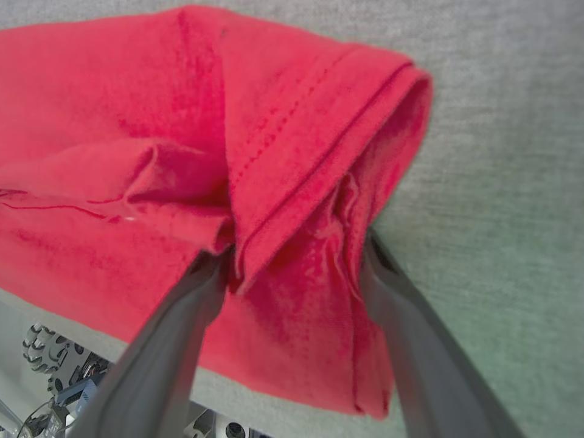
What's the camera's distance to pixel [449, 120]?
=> About 7.9 cm
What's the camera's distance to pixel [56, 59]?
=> About 12.6 cm
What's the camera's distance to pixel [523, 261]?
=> About 7.8 cm
